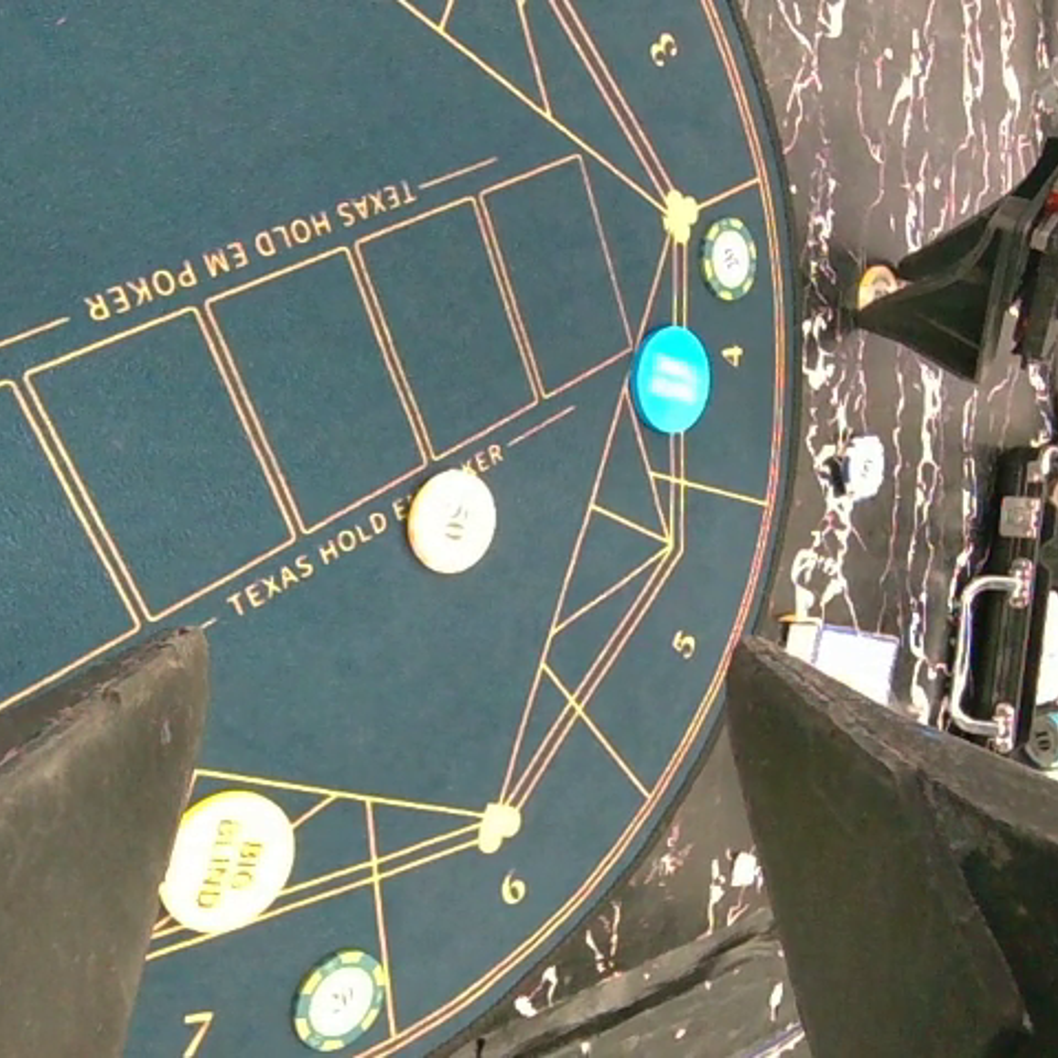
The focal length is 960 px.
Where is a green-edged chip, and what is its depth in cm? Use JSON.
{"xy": [730, 254], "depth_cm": 47.6}
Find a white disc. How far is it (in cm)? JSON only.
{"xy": [450, 508], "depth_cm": 38.7}
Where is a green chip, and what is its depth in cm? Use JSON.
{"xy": [347, 981], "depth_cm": 38.1}
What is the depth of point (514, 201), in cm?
39.2
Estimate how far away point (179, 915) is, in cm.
33.0
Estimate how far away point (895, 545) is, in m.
0.616
